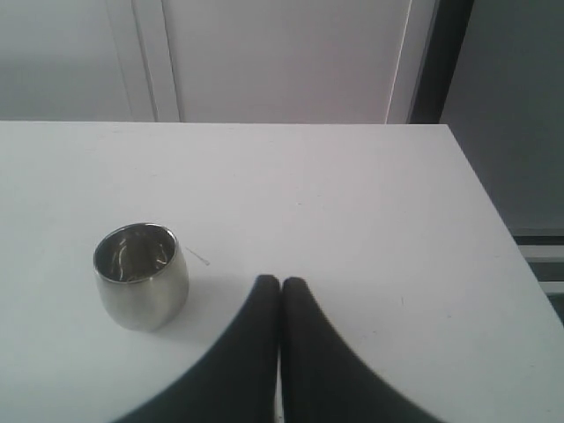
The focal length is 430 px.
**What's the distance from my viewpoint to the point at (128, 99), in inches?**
Depth: 43.5 inches.

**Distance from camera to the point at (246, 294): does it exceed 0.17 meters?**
yes

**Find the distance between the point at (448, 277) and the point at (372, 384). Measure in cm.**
About 42.2 centimeters.

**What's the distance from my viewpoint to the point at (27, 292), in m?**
0.434 meters.

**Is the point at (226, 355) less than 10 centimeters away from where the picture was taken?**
yes

